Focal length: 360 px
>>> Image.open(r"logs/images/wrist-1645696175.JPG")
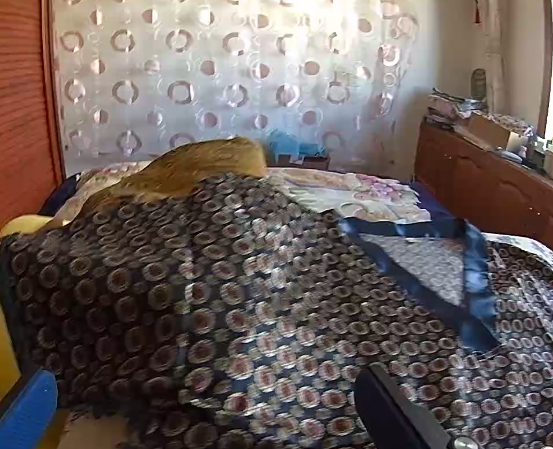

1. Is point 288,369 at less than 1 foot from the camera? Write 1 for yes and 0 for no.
1
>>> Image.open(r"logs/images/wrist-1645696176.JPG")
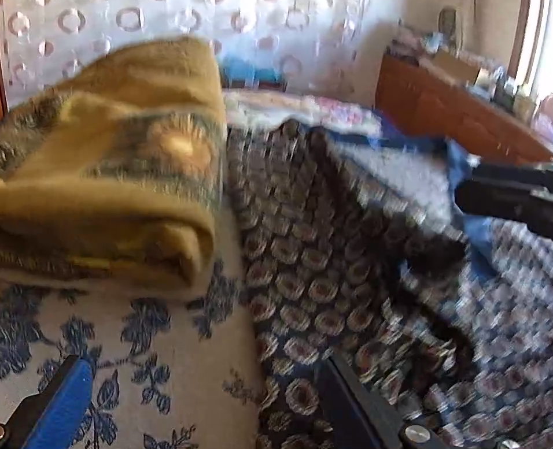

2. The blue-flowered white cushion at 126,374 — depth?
That's 0.4 feet.
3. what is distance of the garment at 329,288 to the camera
Depth: 0.6 feet.
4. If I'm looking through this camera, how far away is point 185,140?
Its depth is about 0.6 feet.
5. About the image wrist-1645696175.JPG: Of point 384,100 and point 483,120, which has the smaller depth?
Point 483,120 sits closer.
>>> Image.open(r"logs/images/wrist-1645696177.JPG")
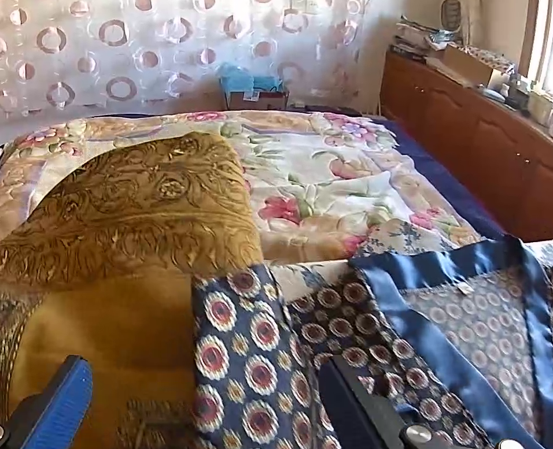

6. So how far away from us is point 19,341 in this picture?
Around 0.4 feet.
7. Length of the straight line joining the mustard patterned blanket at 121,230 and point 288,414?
0.4 feet or so.
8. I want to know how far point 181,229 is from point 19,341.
Looks like 0.3 feet.
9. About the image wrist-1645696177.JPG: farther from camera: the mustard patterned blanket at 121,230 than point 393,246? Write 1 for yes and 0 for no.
0
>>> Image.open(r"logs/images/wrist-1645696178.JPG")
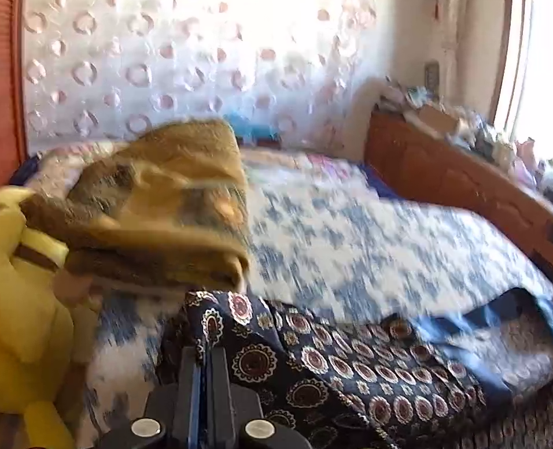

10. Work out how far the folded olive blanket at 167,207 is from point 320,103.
It's about 7.1 feet.
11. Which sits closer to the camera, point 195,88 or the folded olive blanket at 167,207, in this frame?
That's the folded olive blanket at 167,207.
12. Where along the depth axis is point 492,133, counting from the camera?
Roughly 6.1 feet from the viewpoint.
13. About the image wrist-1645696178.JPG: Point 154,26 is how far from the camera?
5.8 feet.
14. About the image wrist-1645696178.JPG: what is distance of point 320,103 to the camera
The camera is 7.5 feet from point 320,103.
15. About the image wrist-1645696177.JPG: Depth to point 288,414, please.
I'd estimate 0.4 feet.
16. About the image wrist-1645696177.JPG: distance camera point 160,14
The camera is 4.9 feet from point 160,14.
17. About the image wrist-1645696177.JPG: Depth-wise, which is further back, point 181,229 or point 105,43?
Point 105,43 is more distant.
